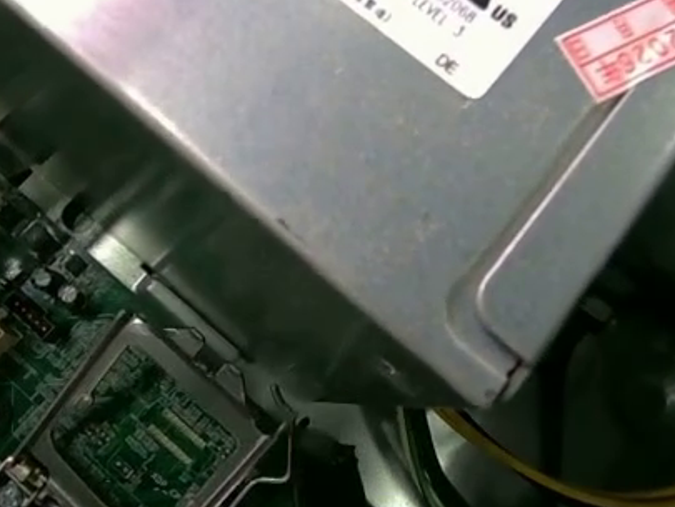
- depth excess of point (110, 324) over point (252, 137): 13.1 centimetres
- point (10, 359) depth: 17.8 centimetres
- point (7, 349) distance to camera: 17.8 centimetres
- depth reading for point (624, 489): 20.6 centimetres
